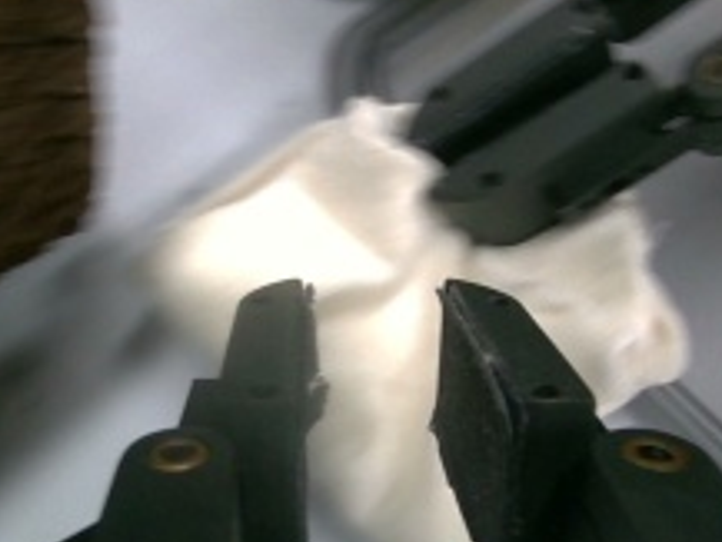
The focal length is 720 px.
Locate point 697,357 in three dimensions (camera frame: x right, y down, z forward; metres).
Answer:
(0.078, 0.020, 0.175)

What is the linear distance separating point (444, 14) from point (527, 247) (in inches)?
4.19

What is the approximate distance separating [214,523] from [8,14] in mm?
66

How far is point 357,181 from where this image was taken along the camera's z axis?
0.106 m

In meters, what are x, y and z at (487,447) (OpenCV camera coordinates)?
(0.013, 0.018, 0.075)

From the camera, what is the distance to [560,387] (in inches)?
2.80

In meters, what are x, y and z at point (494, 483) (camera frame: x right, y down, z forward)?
(0.013, 0.021, 0.073)

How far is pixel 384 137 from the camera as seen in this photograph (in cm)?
11.1

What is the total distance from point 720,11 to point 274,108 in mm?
154

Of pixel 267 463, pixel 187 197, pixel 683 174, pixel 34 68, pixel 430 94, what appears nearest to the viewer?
pixel 267 463

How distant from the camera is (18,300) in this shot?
0.129 metres

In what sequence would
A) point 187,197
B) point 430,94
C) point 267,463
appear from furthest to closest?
point 187,197 → point 430,94 → point 267,463

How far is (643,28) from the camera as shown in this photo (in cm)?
13.2

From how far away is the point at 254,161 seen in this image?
0.160 meters

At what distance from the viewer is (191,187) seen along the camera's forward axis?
152 mm

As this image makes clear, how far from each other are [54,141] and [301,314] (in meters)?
0.054

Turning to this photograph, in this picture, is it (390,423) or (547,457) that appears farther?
(390,423)

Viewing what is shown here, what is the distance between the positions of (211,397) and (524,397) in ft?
0.100

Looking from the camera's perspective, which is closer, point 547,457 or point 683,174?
point 547,457

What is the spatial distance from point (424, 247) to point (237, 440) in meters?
0.048

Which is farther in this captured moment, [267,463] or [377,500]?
[377,500]

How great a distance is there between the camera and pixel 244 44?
0.173 meters

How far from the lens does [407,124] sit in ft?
0.379
